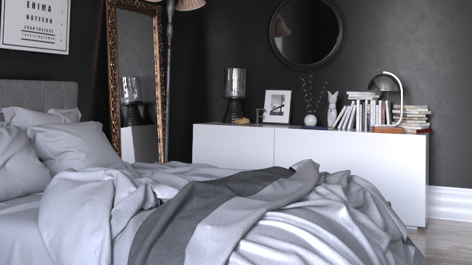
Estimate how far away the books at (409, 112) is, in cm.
550.0
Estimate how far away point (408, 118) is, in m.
5.492
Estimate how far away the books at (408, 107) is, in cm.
548.8
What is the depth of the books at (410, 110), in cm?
552.2
